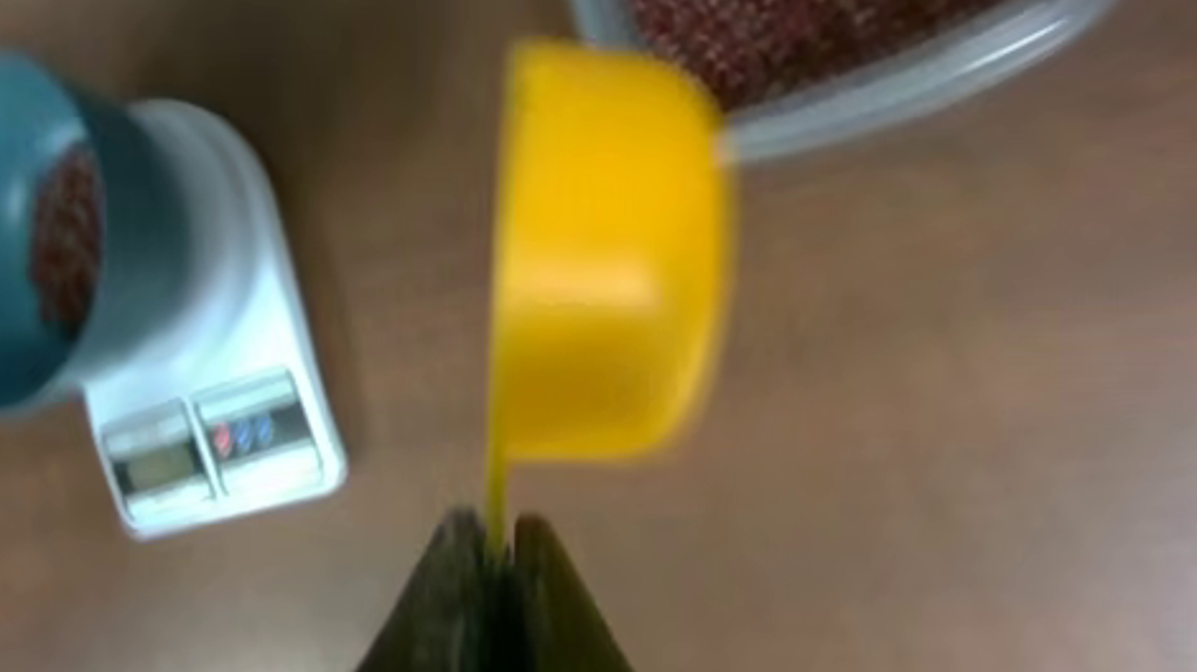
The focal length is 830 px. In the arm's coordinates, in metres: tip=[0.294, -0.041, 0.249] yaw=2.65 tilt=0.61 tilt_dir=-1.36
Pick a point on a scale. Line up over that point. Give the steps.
Scale: pixel (212, 418)
Where the gripper would land: (775, 348)
Gap right in the image ≈ -0.277 m
Gap up in the image ≈ -0.047 m
Image right, in the arm's axes = (cos(yaw), sin(yaw)) = (cos(2.65), sin(2.65)) = (-0.882, 0.472)
Image up, in the arm's axes = (-sin(yaw), cos(yaw)) = (-0.472, -0.882)
Move = gap right × image right + gap up × image up = -0.277 × (-0.882, 0.472) + (-0.047) × (-0.472, -0.882) = (0.266, -0.089) m
New position = tip + move = (0.294, -0.041) + (0.266, -0.089) = (0.560, -0.130) m
Distance to move = √(0.266² + (-0.089)²) = 0.280 m
Lined up before the move (within 0.02 m)? 0.280 ≥ 0.02, so no
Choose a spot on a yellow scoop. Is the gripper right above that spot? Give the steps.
Yellow scoop: pixel (612, 202)
Where the gripper would land: (775, 348)
Gap right in the image ≈ 0.009 m (measured parallel to the ground, though from here the point appears left of the landing spot)
Gap up in the image ≈ 0.041 m
Image right, in the arm's axes = (cos(yaw), sin(yaw)) = (cos(2.65), sin(2.65)) = (-0.882, 0.472)
Image up, in the arm's axes = (-sin(yaw), cos(yaw)) = (-0.472, -0.882)
Move = gap right × image right + gap up × image up = 0.009 × (-0.882, 0.472) + 0.041 × (-0.472, -0.882) = (-0.027, -0.032) m
New position = tip + move = (0.294, -0.041) + (-0.027, -0.032) = (0.267, -0.073) m
Distance to move = √((-0.027)² + (-0.032)²) = 0.042 m
Lined up (within 0.02 m)? 0.042 ≥ 0.02, so no
